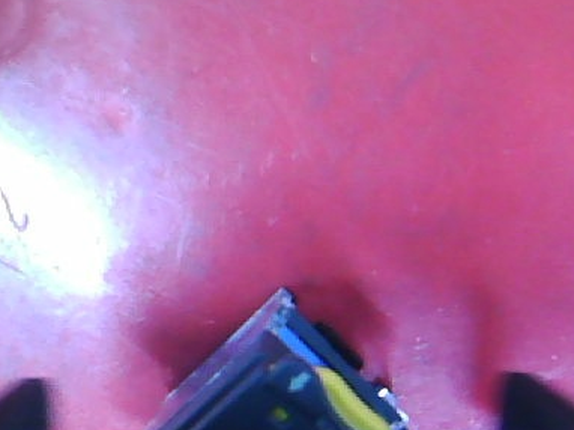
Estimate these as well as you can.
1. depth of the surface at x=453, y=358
136 mm.
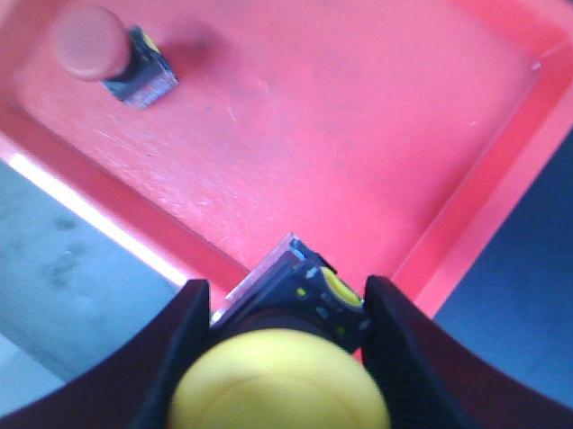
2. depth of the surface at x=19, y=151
275 mm.
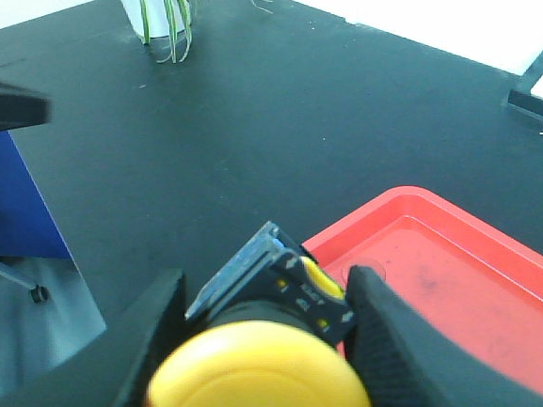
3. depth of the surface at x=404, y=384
76 mm.
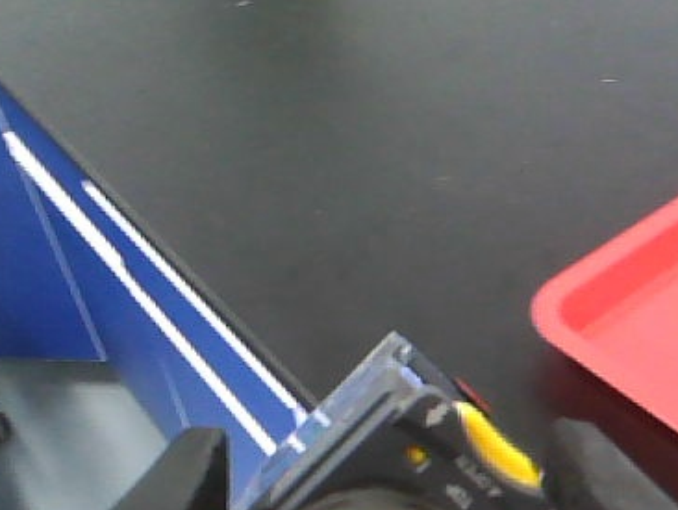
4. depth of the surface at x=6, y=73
946 mm.
